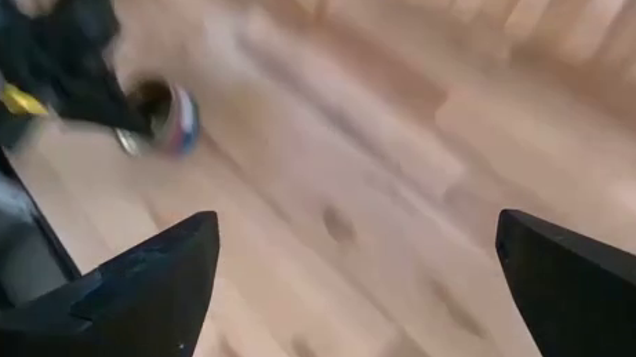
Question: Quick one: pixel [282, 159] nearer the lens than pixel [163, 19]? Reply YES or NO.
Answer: YES

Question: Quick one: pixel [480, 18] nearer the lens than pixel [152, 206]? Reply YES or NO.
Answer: YES

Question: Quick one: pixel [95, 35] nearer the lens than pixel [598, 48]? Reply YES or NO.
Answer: NO

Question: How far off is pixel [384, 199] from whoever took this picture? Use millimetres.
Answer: 387

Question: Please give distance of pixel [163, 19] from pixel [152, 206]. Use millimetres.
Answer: 224

